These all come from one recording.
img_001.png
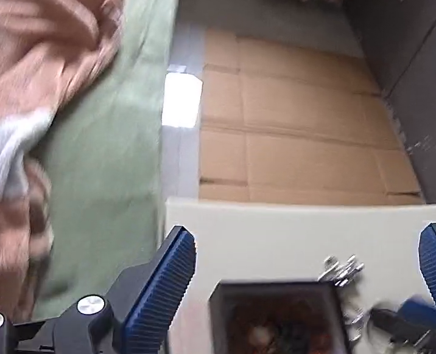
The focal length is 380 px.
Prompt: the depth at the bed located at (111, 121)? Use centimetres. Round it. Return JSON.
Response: {"result_cm": 44}

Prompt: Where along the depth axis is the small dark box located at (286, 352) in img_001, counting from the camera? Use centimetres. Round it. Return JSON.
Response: {"result_cm": 29}

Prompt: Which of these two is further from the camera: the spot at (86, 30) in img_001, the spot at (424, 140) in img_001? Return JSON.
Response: {"result": "spot at (424, 140) in img_001"}

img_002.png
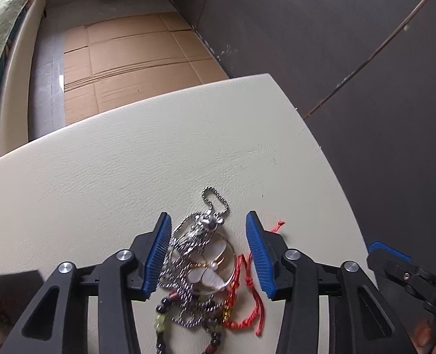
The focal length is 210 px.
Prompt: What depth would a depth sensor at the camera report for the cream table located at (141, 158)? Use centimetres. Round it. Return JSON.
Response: {"result_cm": 16}

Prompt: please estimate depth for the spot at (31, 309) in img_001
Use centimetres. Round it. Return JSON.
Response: {"result_cm": 30}

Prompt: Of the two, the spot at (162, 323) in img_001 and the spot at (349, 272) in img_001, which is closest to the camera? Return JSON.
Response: {"result": "spot at (162, 323) in img_001"}

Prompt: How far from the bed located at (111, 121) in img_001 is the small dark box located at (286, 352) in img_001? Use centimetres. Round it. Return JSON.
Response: {"result_cm": 32}

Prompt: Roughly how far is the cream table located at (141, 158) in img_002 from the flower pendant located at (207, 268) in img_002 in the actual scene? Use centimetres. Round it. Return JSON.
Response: {"result_cm": 10}

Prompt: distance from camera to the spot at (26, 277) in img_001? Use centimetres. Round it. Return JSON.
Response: {"result_cm": 30}

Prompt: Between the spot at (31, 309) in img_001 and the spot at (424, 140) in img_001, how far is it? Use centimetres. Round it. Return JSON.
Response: {"result_cm": 117}

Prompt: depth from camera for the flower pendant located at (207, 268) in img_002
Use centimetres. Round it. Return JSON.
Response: {"result_cm": 14}

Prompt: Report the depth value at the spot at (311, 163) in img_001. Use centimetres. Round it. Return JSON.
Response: {"result_cm": 107}

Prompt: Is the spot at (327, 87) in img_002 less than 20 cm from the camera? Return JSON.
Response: {"result": false}

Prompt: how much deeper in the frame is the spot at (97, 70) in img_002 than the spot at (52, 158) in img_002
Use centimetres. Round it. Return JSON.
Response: {"result_cm": 52}

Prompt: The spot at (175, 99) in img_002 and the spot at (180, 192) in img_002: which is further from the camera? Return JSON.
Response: {"result": "spot at (175, 99) in img_002"}

